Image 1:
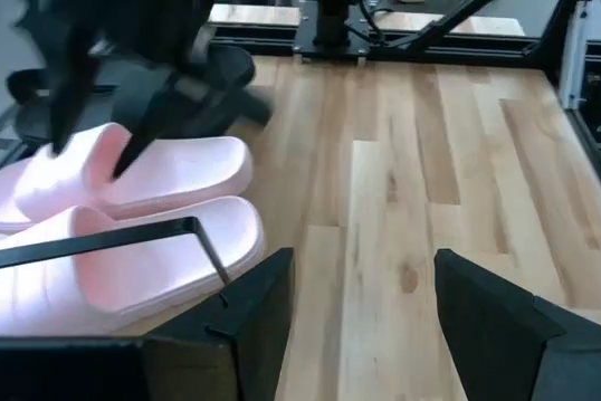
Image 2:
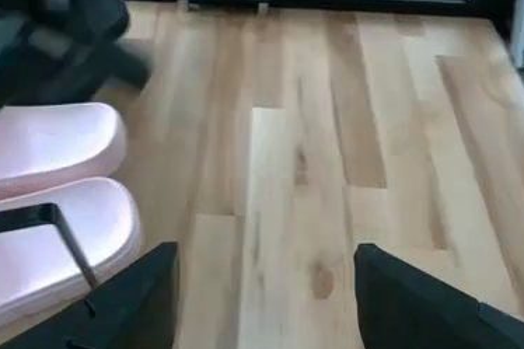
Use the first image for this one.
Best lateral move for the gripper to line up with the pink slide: left.
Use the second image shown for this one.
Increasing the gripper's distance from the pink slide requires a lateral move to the right.
